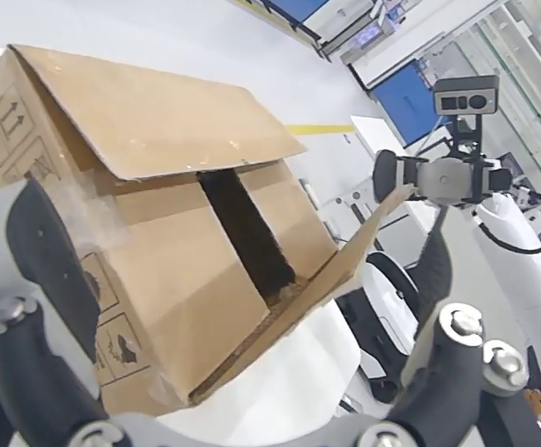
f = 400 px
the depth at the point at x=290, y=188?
17.5 inches
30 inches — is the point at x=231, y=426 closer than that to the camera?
yes
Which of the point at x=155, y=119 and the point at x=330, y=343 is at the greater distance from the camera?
the point at x=330, y=343
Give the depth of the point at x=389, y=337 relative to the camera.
73.7 inches
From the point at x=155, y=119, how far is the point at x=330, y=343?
21.7 inches
